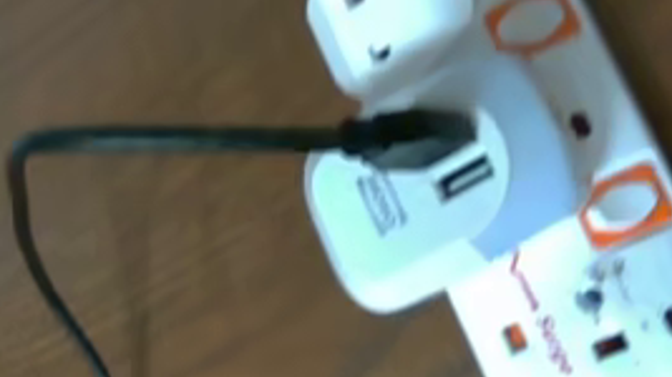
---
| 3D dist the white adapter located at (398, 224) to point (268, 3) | 12.3 cm |
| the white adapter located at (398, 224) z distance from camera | 19.9 cm |
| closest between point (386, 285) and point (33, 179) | point (386, 285) |
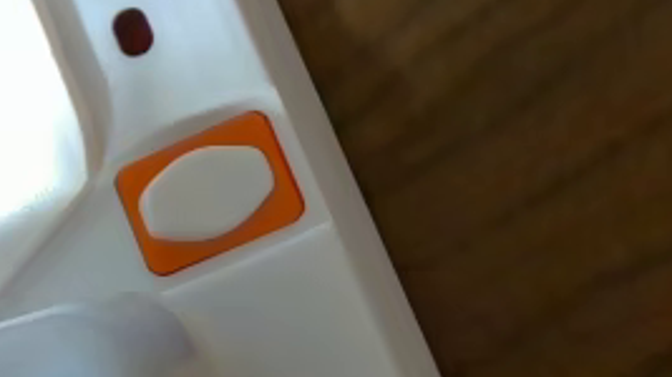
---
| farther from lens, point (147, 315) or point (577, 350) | point (577, 350) |
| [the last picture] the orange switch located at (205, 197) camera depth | 10.5 cm |
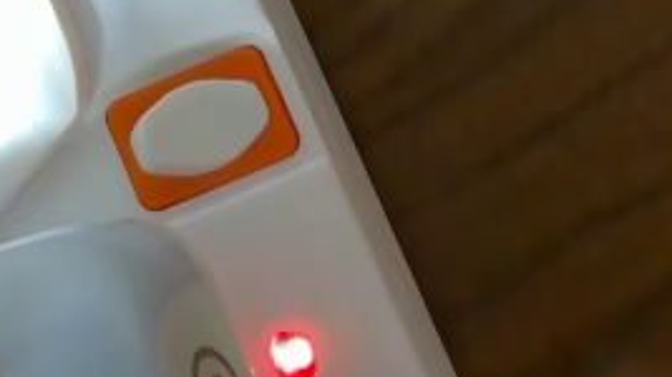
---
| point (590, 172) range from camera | 11.3 cm |
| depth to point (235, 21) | 10.7 cm |
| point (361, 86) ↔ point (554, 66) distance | 2.8 cm |
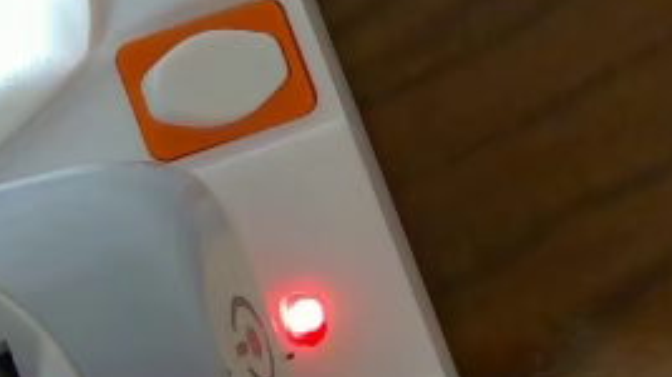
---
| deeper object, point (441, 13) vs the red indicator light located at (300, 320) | point (441, 13) |
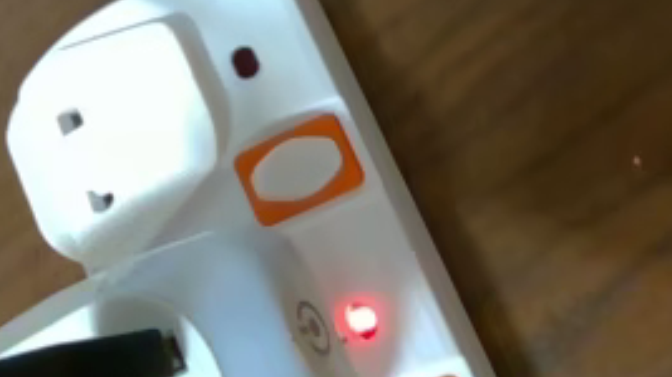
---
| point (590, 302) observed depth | 15.6 cm |
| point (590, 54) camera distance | 16.0 cm |
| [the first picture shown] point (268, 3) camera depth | 29.1 cm |
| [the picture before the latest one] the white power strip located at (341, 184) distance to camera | 10.2 cm |
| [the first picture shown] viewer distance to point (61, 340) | 34.1 cm |
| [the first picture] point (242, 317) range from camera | 29.4 cm |
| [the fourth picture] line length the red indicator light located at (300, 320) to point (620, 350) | 4.8 cm |
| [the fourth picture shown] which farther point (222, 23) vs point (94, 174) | point (222, 23) |
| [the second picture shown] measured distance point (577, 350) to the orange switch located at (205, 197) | 5.5 cm |
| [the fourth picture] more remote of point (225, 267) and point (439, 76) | point (439, 76) |
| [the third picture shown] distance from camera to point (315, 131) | 10.6 cm |
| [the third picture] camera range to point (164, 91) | 10.5 cm |
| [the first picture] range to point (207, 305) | 30.3 cm |
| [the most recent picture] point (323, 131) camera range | 15.8 cm |
